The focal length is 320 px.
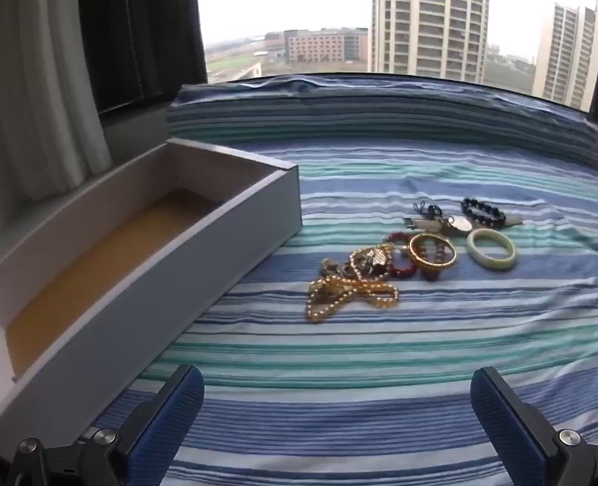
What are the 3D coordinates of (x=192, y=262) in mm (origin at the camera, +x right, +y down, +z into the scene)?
(-109, 18, 314)

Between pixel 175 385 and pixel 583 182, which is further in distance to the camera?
pixel 583 182

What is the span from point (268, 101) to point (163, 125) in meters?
0.294

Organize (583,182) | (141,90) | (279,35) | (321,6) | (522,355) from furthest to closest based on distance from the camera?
(141,90), (279,35), (321,6), (583,182), (522,355)

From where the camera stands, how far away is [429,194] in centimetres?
50.4

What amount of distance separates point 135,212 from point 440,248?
1.705 ft

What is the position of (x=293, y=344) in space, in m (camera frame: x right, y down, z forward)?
(-0.006, 0.101, 0.310)

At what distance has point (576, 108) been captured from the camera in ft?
2.288

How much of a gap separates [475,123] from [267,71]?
572 millimetres

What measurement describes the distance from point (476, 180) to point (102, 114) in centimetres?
108.4

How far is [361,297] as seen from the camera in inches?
13.73

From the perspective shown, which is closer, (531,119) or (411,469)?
(411,469)

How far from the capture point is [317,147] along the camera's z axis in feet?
2.242

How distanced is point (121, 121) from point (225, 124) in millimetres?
329

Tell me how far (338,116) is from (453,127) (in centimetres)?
27.9

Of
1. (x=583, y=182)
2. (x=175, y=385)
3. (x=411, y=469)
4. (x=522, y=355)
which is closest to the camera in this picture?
(x=175, y=385)

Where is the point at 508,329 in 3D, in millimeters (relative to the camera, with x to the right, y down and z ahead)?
(230, 91, 288)

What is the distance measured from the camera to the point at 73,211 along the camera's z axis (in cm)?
43.5

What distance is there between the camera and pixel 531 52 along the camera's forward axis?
648 mm

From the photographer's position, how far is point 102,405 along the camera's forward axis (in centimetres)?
25.5

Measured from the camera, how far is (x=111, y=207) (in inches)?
19.58

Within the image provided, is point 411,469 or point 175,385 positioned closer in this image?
point 175,385

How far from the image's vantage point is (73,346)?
21.8 centimetres
